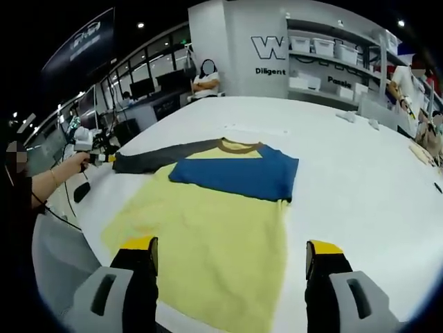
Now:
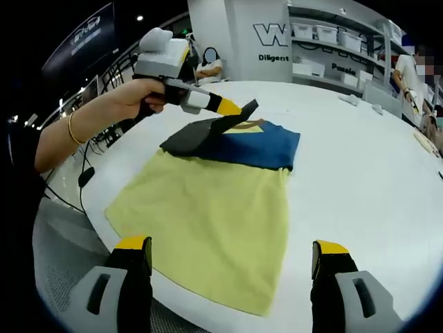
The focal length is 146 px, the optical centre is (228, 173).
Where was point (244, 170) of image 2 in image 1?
[243, 201]
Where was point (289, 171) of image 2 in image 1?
[288, 202]
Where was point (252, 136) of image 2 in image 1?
[250, 162]
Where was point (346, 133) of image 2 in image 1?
[344, 155]
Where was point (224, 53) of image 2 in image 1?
[222, 66]
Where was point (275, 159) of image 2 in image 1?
[273, 190]
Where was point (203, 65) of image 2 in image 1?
[200, 77]
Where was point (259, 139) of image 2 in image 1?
[257, 166]
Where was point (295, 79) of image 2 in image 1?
[292, 93]
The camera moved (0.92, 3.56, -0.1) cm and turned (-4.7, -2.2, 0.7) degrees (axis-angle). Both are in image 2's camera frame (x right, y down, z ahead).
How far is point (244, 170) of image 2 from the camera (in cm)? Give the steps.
Same point in image 1: (243, 201)
Lens distortion: small
Without the rotation = (243, 201) rotated by (4.7, 2.2, -0.7) degrees = (249, 189)
Disparity in y = 189 − 170 = 19 px
Pixels from centre = 189 − 173 = 16 px
Depth = (focal length × move down − pixels from centre × move ahead) / disparity = (146 × 3.56 − 16 × (-0.1)) / 19 = (519.76 − (-1.6)) / 19 = 521.36 / 19 = 27.4 cm
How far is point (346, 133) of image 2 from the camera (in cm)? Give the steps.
Same point in image 1: (344, 155)
Lens distortion: too large to triangulate
Depth by eye ≈ 32.8 cm
